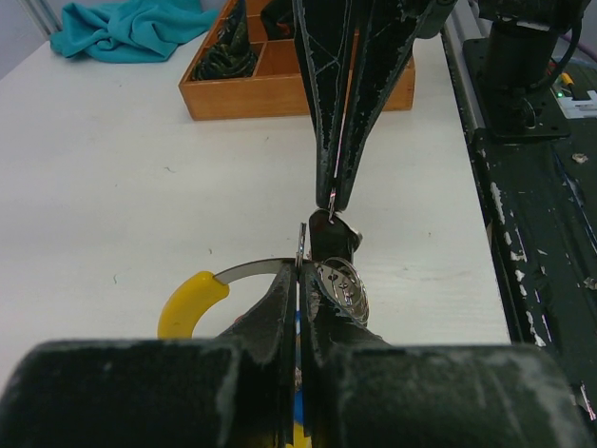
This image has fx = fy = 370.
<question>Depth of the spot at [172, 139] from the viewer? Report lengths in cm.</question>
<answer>43.6</answer>
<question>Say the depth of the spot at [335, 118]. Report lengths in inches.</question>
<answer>4.9</answer>
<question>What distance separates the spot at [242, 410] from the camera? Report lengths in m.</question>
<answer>0.037</answer>
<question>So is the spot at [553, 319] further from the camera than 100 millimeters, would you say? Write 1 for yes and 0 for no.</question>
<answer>1</answer>
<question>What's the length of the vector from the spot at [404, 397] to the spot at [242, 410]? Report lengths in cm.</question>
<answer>1.7</answer>
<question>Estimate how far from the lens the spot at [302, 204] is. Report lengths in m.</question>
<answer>0.340</answer>
